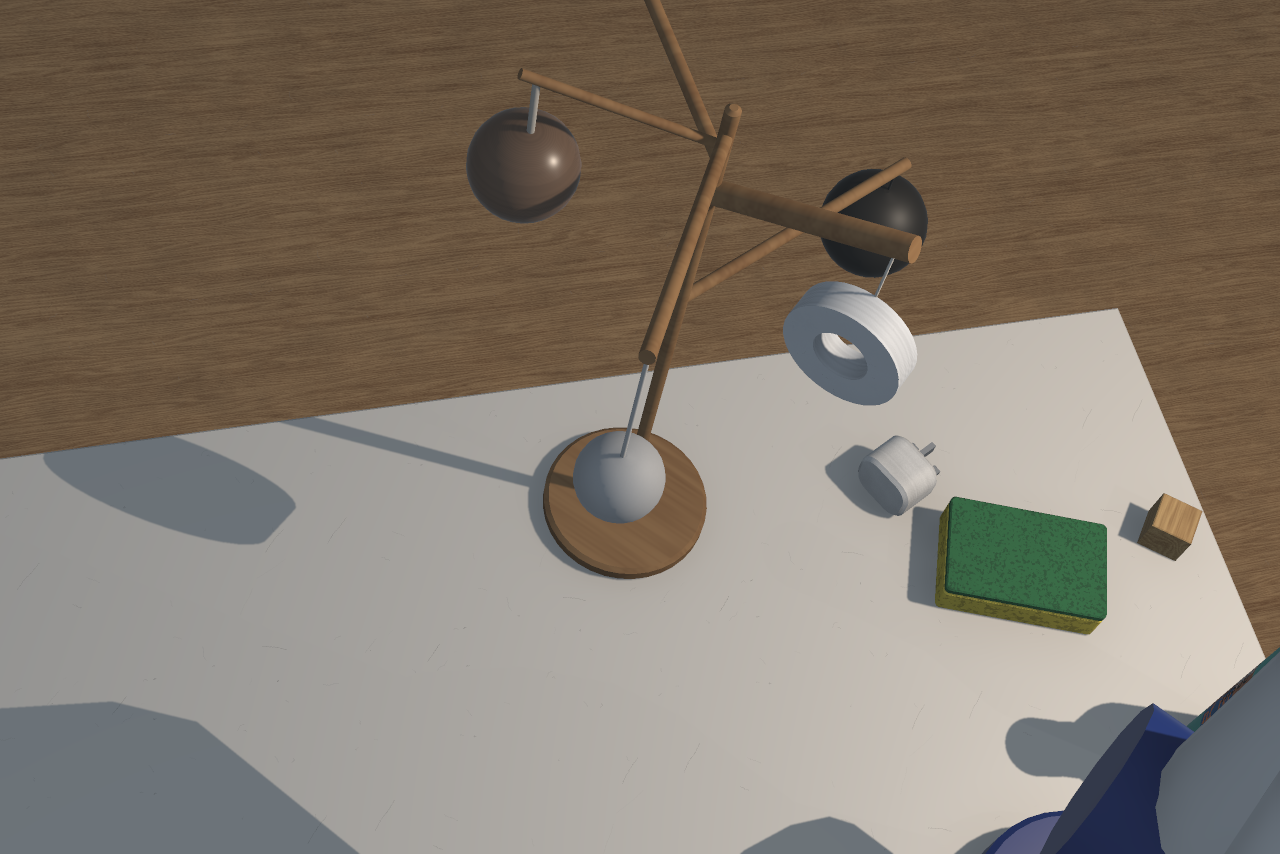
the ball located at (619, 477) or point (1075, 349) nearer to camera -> ball located at (619, 477)
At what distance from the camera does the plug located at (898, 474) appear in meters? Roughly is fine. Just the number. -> 1.19
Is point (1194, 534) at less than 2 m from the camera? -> yes
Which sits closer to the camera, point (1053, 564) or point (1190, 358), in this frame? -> point (1053, 564)
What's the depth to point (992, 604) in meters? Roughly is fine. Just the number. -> 1.17
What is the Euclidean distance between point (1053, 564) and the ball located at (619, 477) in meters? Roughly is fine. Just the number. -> 0.49
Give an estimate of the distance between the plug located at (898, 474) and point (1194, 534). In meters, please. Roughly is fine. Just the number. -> 0.21
